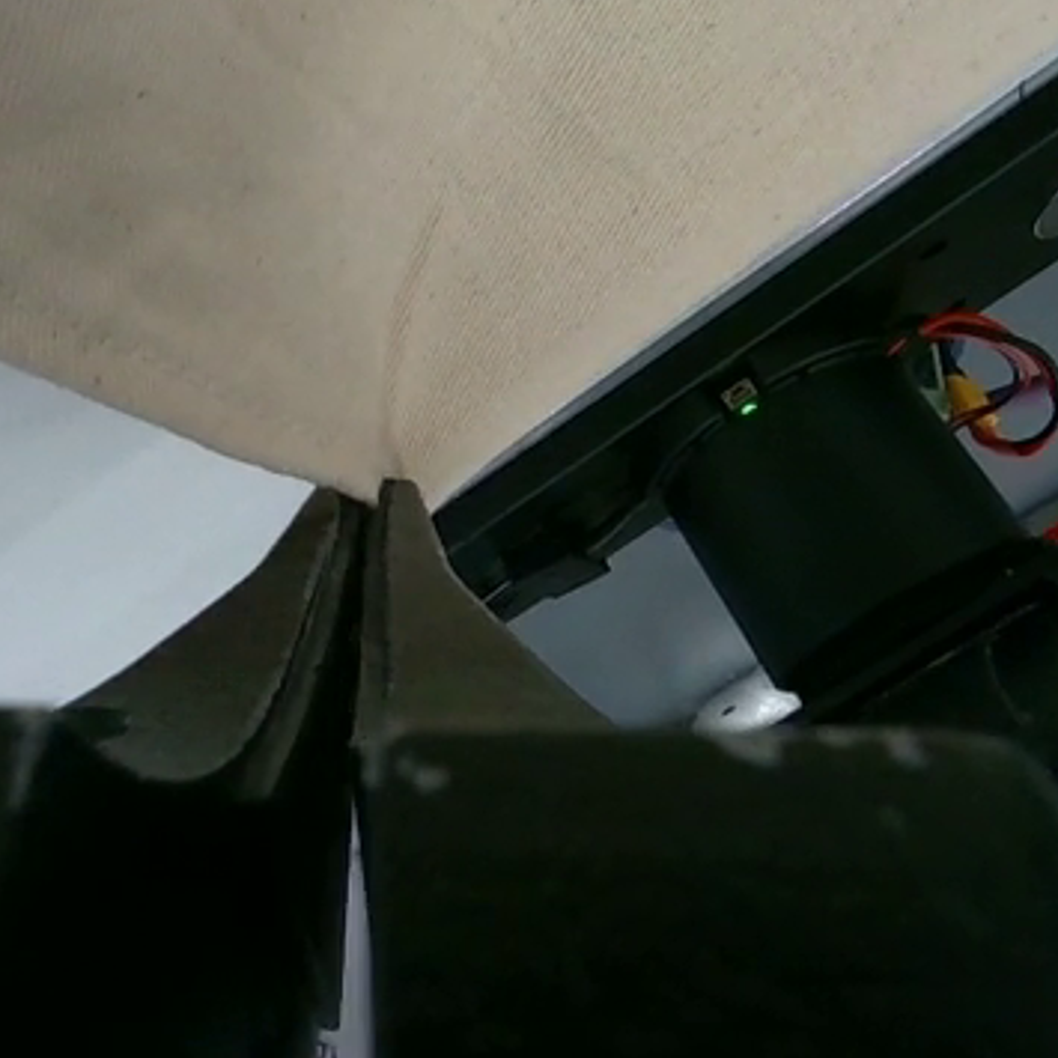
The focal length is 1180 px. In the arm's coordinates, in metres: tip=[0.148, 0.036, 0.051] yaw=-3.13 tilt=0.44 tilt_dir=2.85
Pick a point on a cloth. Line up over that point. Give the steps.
Cloth: at (299, 43)
Going straight down, the gripper lands at: (271, 267)
Offset right in the picture ≈ 0.009 m
Offset up in the picture ≈ 0.035 m
Picture right, in the arm's axes = (cos(yaw), sin(yaw)) = (cos(-3.13), sin(-3.13)) = (-1.000, -0.012)
Picture up, in the arm's axes = (-sin(yaw), cos(yaw)) = (0.012, -1.000)
Move = offset right * picture right + offset up * picture up = 0.009 * (-1.000, -0.012) + 0.035 * (0.012, -1.000) = (-0.009, -0.035) m
Target = tip + move = (0.148, 0.036) + (-0.009, -0.035) = (0.139, 0.001) m
Length of the move = sqrt((-0.009)^2 + (-0.035)^2) = 0.036 m
Lined up already (within 0.02 m)? 0.036 >= 0.02, so no
